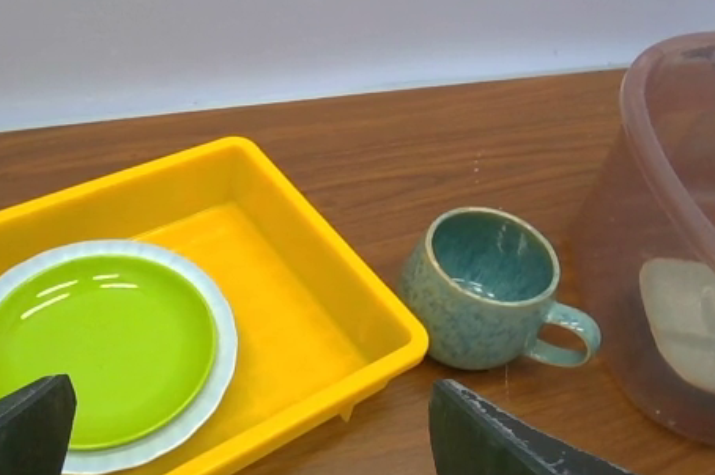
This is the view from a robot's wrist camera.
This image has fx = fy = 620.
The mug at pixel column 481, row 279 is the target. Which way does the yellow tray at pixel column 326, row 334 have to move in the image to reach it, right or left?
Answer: right
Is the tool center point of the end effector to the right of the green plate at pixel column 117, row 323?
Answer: yep
